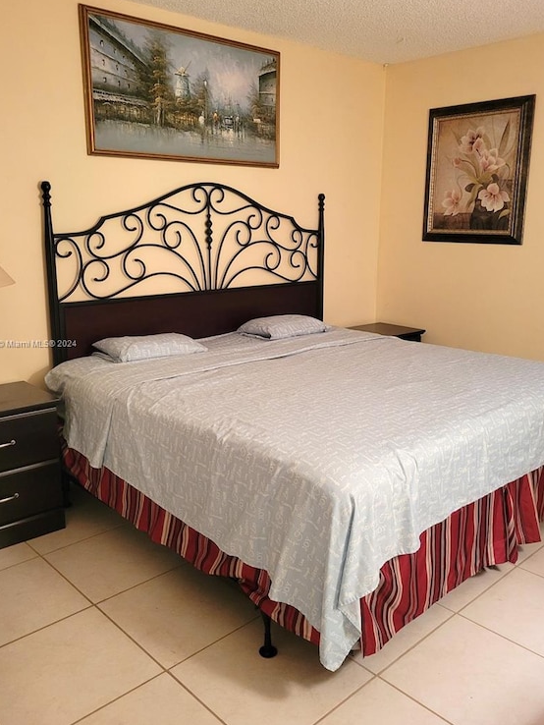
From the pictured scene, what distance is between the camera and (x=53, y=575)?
2.33 metres

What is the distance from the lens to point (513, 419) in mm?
2200

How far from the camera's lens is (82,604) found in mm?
2150

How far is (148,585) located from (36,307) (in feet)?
4.66

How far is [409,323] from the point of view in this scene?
14.5 ft

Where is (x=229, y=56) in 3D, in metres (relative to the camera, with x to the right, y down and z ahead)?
(-0.24, -1.71, 3.35)

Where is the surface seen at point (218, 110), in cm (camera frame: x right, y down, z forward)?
(-30, -141, 337)

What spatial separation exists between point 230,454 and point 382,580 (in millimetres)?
575

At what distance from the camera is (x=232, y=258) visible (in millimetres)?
3605

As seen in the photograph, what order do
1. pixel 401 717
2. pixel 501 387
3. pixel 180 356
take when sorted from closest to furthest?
pixel 401 717 < pixel 501 387 < pixel 180 356

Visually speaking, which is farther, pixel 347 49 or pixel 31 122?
pixel 347 49

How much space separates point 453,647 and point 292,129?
3.01 meters

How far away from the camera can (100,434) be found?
2.46 metres

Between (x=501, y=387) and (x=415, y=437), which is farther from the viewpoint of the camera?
(x=501, y=387)

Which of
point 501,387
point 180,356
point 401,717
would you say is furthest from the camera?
point 180,356

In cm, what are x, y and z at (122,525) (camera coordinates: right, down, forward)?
(-66, 72, 271)

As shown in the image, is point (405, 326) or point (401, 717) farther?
point (405, 326)

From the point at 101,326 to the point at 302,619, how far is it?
1879 millimetres

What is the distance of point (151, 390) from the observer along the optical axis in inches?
94.6

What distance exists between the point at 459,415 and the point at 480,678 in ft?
2.63

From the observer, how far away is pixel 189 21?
10.4ft

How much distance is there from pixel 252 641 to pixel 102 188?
2203mm

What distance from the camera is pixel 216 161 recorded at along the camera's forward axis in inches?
135
